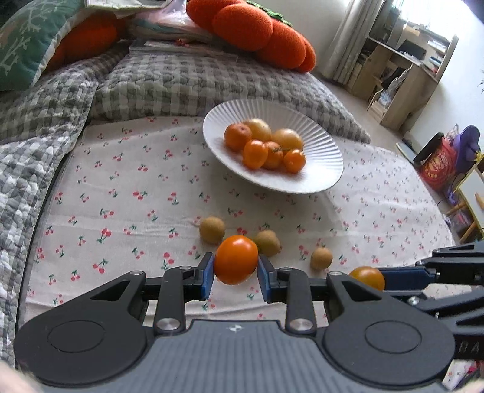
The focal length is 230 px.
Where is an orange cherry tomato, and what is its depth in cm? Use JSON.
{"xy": [236, 259], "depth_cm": 14.0}
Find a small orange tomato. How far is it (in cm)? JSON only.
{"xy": [295, 158], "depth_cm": 28.9}
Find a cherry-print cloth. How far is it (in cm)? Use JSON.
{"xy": [135, 190], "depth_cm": 25.5}
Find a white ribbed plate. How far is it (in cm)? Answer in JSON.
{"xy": [321, 171], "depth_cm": 30.2}
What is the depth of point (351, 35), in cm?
150.1
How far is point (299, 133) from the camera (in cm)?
35.7
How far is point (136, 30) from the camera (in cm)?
39.8
